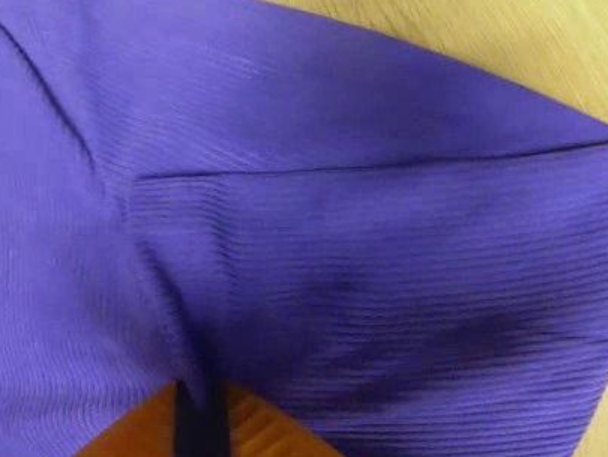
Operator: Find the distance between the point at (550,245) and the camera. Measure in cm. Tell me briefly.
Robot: 15.8 cm, roughly.
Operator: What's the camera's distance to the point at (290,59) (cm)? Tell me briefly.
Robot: That's 17.9 cm.
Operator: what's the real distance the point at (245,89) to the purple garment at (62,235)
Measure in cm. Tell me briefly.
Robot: About 10.1 cm, straight-line.
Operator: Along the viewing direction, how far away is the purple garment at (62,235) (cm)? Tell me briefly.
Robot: Depth: 17.9 cm.
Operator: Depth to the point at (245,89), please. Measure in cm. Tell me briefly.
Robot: About 17.9 cm from the camera.
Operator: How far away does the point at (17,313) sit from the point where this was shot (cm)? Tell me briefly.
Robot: 17.8 cm, roughly.
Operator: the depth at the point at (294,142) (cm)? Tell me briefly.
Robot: Estimated at 17.4 cm.
